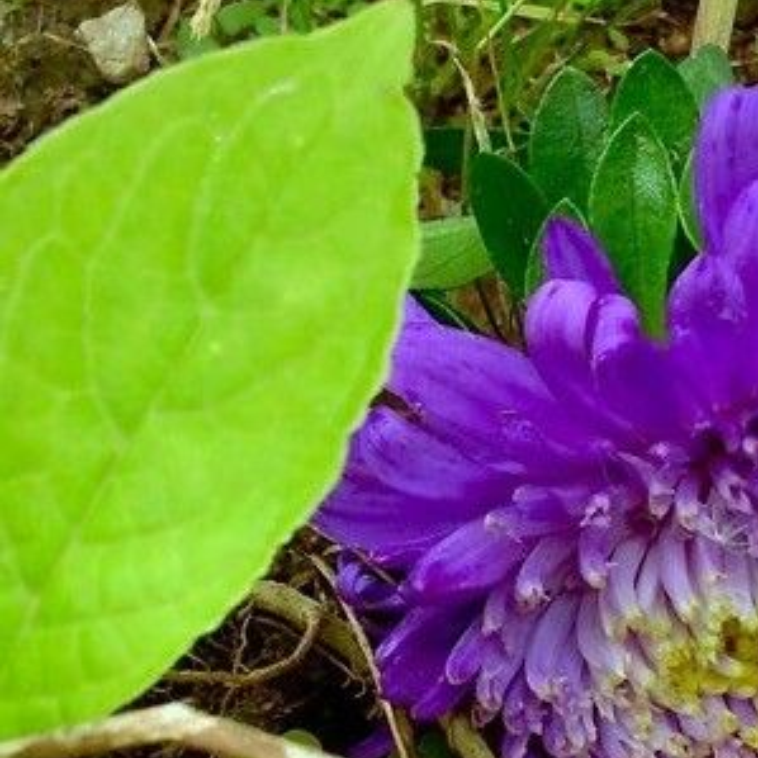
- Which is nearer in depth, the small stone at (x=117, y=41) or the narrow green leaf at (x=637, y=216)? Answer in JSON.
- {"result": "narrow green leaf"}
- What's the z-distance of the spot at (x=193, y=442) from the camera? Report lengths in inches. Answer in JSON.
- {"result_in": 8.8}
- At what distance from the camera does the spot at (x=313, y=318) appear? Report lengths in inches. Answer in JSON.
- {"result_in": 8.6}
- When you look at this photo, can you tell me which of the two, the spot at (x=239, y=305) or the spot at (x=44, y=72), is positioned farther away from the camera that took it? Answer in JSON.
- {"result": "spot at (x=44, y=72)"}
- Estimate the true distance between the spot at (x=239, y=305) and the small stone at (x=117, y=41). Report lengths in inches. Answer in JSON.
- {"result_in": 6.2}
